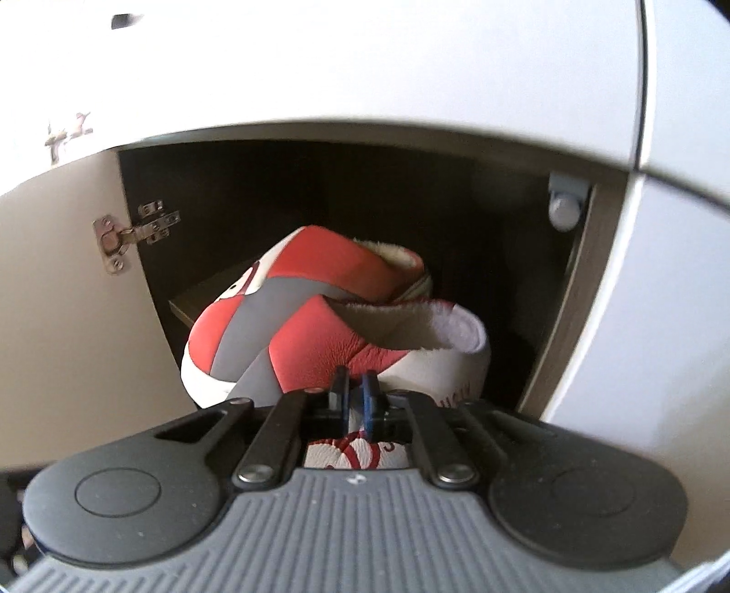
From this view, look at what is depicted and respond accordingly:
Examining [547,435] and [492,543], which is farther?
[547,435]

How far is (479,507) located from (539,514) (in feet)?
0.036

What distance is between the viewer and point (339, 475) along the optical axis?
2.31 inches

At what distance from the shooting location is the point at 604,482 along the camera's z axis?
0.150 ft

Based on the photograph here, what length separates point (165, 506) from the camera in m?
0.044

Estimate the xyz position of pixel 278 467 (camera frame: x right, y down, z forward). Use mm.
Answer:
(-16, 33, 60)

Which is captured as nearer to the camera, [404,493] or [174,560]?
[174,560]

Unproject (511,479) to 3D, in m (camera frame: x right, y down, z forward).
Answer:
(0.029, 0.034, 0.053)

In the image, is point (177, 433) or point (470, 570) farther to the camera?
point (177, 433)

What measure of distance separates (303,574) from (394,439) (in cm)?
6.3

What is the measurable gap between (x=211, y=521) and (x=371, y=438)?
0.060 metres

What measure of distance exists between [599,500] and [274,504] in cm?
5.9

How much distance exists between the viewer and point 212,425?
8.0cm

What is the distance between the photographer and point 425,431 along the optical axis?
0.076m

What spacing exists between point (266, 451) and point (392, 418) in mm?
41

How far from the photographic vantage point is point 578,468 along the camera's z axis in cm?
5.2

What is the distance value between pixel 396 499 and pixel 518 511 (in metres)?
0.022

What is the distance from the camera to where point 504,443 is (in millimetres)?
66

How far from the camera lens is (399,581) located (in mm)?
34

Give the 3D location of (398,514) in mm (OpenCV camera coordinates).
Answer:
(7, 36, 48)

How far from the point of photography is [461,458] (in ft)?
0.205
